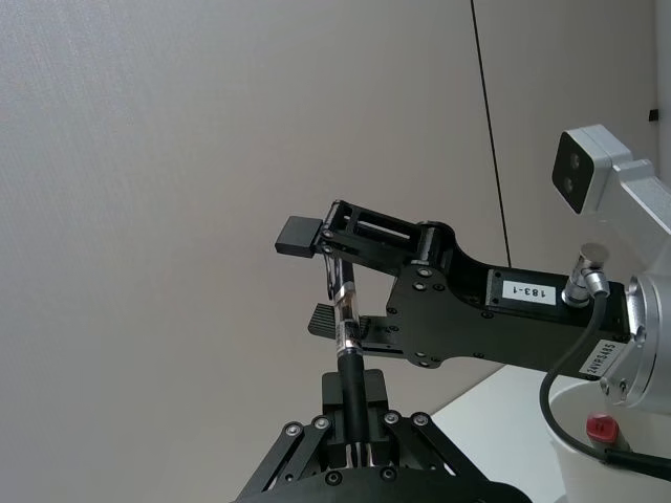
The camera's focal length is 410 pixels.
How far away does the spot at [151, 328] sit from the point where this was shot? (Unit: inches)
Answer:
About 12.2 inches.
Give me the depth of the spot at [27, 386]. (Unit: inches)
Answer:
About 10.7 inches.
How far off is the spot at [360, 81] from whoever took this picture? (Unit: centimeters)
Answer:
About 38.6 centimeters.
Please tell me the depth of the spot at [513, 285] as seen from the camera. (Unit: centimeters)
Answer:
About 17.5 centimeters.
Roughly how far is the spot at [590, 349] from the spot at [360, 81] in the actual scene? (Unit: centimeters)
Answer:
About 30.7 centimeters.
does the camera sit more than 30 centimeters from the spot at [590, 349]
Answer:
No.
